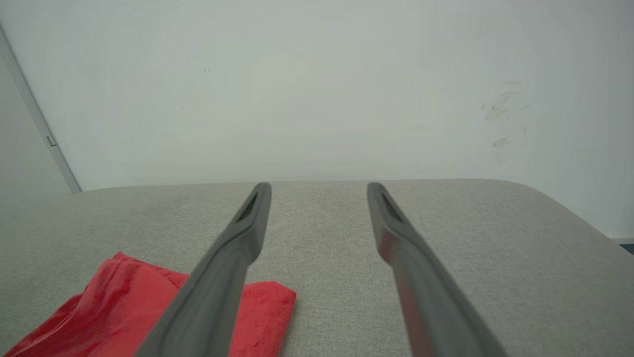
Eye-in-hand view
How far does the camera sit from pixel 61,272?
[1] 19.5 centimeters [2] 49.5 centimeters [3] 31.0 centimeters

3

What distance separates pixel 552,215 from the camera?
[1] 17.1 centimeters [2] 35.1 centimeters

2

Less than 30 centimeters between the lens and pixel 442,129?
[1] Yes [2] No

2

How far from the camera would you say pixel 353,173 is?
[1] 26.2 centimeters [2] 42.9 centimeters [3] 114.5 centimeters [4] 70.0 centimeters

4

